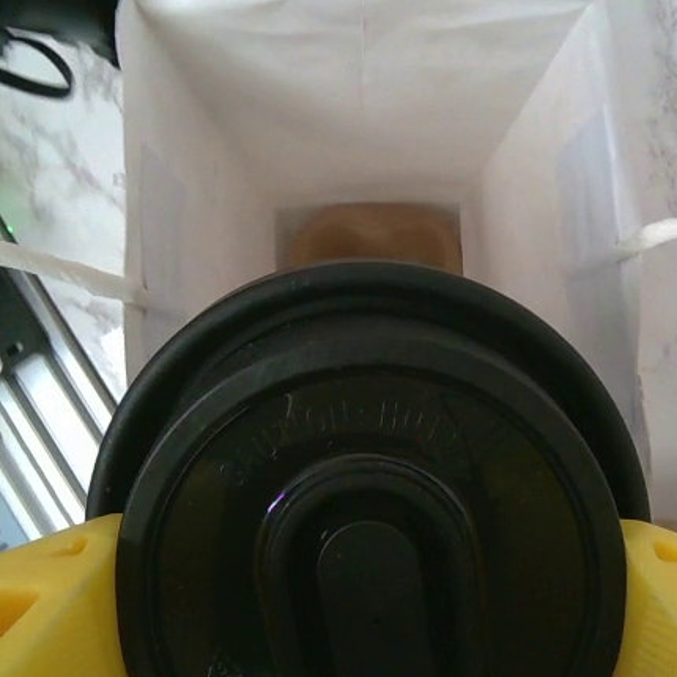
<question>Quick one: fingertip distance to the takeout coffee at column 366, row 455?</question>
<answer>About 23 millimeters straight-line.</answer>
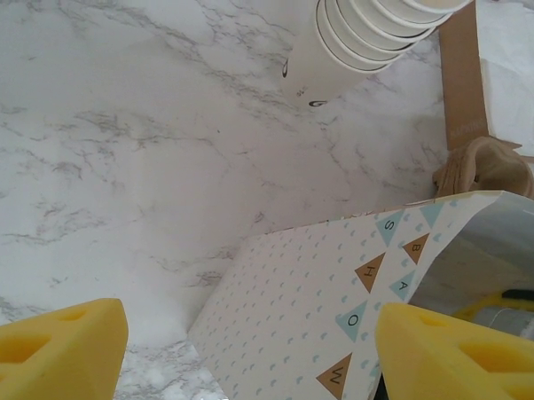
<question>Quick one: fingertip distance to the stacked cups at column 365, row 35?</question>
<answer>About 244 millimeters straight-line.</answer>
